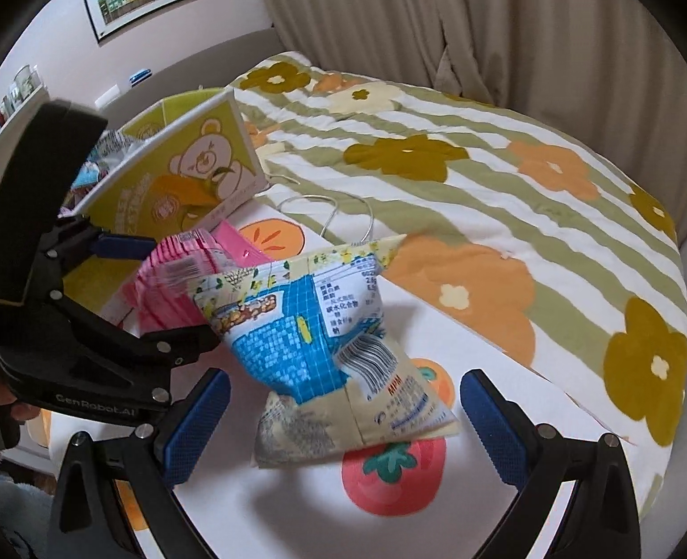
(1) Could you figure out which of the surface at (468, 321) and the surface at (264, 433) is farther away? Reply in plain English.
Solution: Of the surface at (468, 321) and the surface at (264, 433), the one with the larger depth is the surface at (468, 321).
(2) What's the distance from my viewpoint to the surface at (510, 160) (centimetres)? Reply in plain English.
Solution: The camera sees the surface at (510, 160) at a depth of 54.0 cm.
(3) Which of these two is further from the camera: the surface at (184, 429), the surface at (551, 335)? Reply in plain English.
Solution: Comparing the surface at (551, 335) and the surface at (184, 429), the more distant object is the surface at (551, 335).
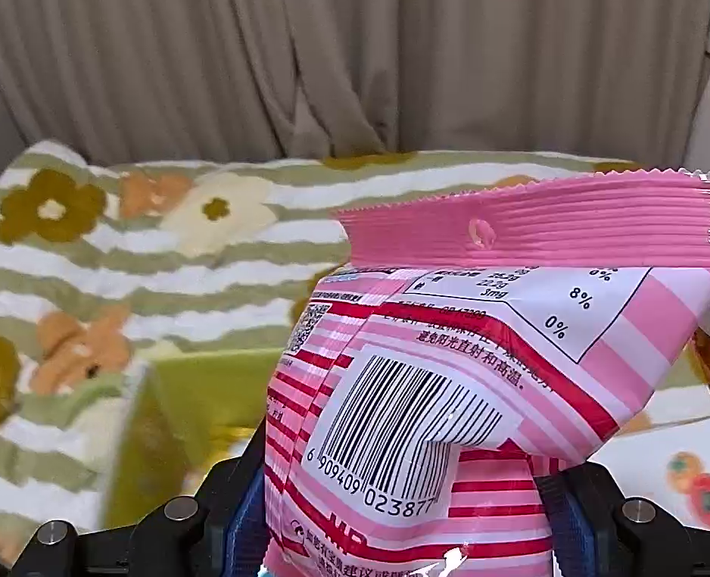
(4) Could you figure out which of the surface at (299, 463) and the surface at (369, 107) is farther away? Reply in plain English.
Solution: Of the surface at (299, 463) and the surface at (369, 107), the one with the larger depth is the surface at (369, 107).
(5) What's the distance from my viewpoint to the surface at (615, 45) (centimetres)? Reply in plain English.
Solution: The camera sees the surface at (615, 45) at a depth of 103.9 cm.
(6) Which of these two is further from the camera: the surface at (258, 17), the surface at (258, 355)? Reply in plain English.
Solution: Comparing the surface at (258, 355) and the surface at (258, 17), the more distant object is the surface at (258, 17).
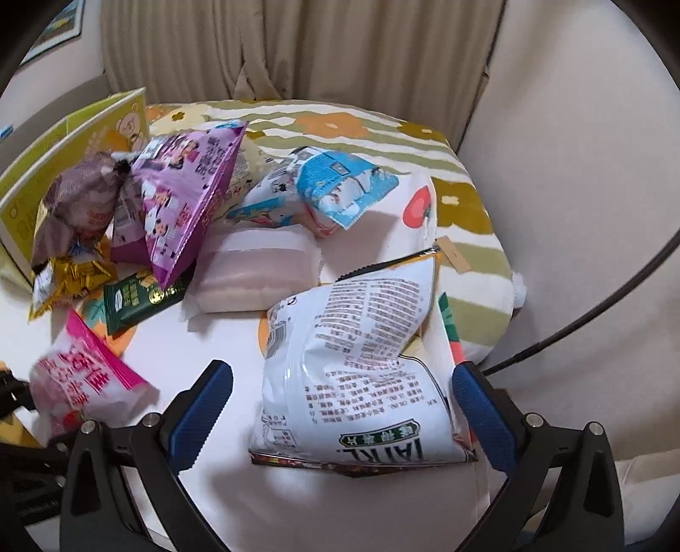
(7) Could you figure out which of the surface at (413, 151) and the surface at (267, 235) is farther away? Reply in plain English.
Solution: Of the surface at (413, 151) and the surface at (267, 235), the one with the larger depth is the surface at (413, 151).
(8) What's the distance from my viewpoint to the surface at (313, 351) (centimetres)? Reply in plain English.
Solution: The camera sees the surface at (313, 351) at a depth of 10.3 cm.
(9) Which of these two is further from the camera: the surface at (507, 307), the surface at (247, 88)? Reply in plain English.
Solution: Comparing the surface at (247, 88) and the surface at (507, 307), the more distant object is the surface at (247, 88).
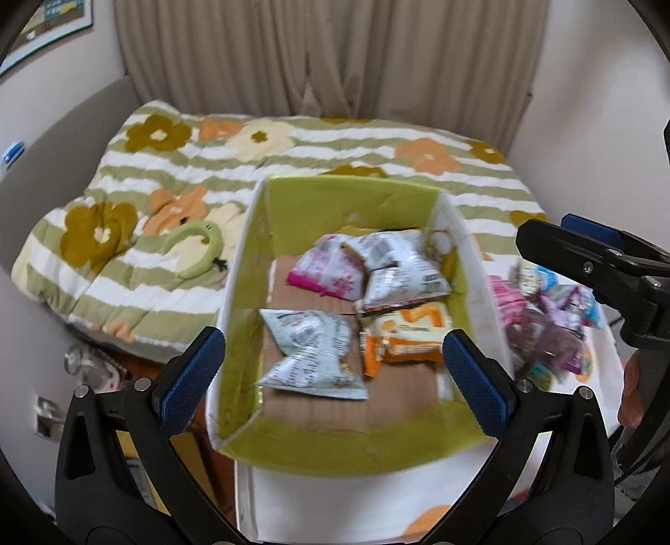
(10) Could you figure out which of the surface at (447, 448) and the surface at (204, 221) is farther away? Reply in plain English.
Solution: Of the surface at (447, 448) and the surface at (204, 221), the one with the larger depth is the surface at (204, 221).
(11) What's the distance from my viewpoint to the surface at (507, 219) (centimetres)? Reply in plain English.
Solution: The camera sees the surface at (507, 219) at a depth of 75.3 cm.
(12) Which of these two is further from the camera: the surface at (465, 120), the surface at (352, 191)? Reply in plain English.
Solution: Comparing the surface at (352, 191) and the surface at (465, 120), the more distant object is the surface at (465, 120).
